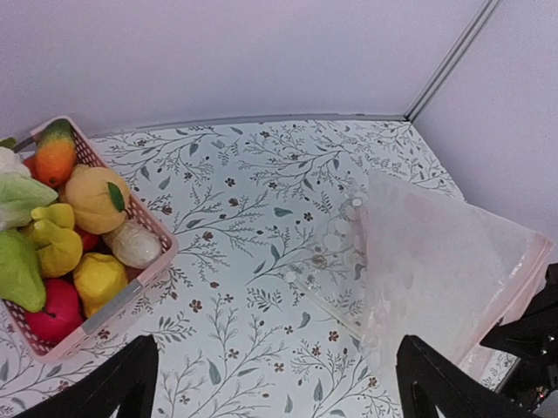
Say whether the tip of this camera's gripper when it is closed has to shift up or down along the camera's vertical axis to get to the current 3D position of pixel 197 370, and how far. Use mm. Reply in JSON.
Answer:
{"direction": "down", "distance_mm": 151}

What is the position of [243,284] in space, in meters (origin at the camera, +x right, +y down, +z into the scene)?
(-0.045, 0.110, 0.401)

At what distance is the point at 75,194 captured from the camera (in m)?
0.268

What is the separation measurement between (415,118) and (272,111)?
0.510 m

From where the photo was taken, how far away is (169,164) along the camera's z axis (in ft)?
1.554

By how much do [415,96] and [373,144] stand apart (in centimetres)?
28.6

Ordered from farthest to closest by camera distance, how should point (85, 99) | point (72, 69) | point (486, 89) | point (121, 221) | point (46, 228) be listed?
point (486, 89) → point (85, 99) → point (72, 69) → point (121, 221) → point (46, 228)

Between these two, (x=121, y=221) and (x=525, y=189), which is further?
(x=525, y=189)

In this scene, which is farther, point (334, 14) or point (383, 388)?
point (334, 14)

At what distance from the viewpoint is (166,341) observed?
0.326m

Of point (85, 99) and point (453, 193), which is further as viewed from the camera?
point (453, 193)

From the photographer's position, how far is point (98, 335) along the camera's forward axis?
0.300m

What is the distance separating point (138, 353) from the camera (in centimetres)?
8.0

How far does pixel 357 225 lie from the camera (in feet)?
1.696

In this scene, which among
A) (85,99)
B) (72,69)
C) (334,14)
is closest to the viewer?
(72,69)

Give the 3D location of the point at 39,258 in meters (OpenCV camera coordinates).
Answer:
(-0.255, 0.057, 0.248)

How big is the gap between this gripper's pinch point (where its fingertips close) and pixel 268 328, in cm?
30.5

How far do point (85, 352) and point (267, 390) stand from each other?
9.23 inches

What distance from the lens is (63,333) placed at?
0.235 meters

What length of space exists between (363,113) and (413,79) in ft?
0.592

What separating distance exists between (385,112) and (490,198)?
0.392 metres

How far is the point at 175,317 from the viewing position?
13.67 inches

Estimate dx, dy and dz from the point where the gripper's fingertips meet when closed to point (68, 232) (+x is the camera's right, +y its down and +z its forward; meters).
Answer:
(-0.199, -0.025, 0.143)

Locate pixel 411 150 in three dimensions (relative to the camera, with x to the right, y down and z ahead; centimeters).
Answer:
(35.7, -14.6, 72.3)

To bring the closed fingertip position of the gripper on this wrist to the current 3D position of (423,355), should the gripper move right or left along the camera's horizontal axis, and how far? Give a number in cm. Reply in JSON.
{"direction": "right", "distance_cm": 4.5}

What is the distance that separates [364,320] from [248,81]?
46.6 centimetres

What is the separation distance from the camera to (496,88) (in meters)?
0.589
